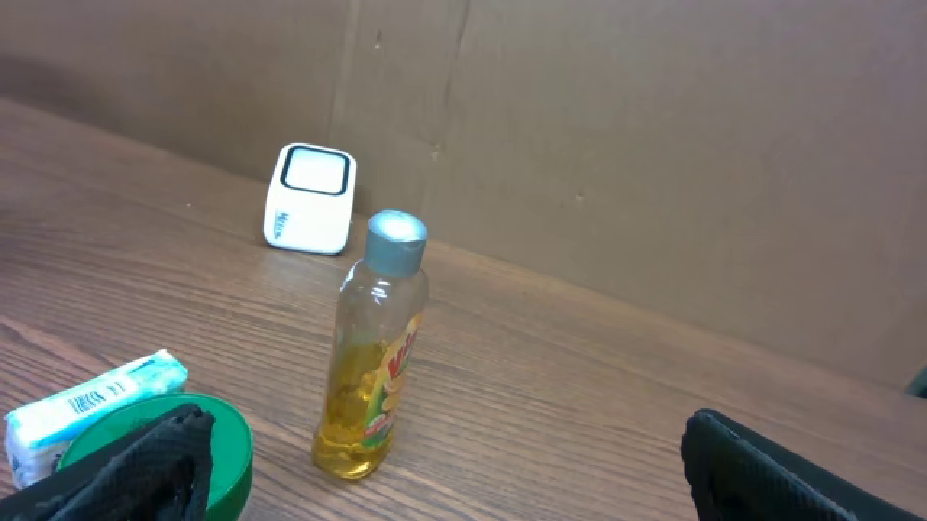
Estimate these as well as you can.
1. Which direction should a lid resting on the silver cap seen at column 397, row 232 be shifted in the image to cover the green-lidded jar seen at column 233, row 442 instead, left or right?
left
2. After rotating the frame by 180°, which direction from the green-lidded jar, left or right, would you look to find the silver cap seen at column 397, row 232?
left
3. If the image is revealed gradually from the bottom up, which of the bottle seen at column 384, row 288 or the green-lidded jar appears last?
the bottle
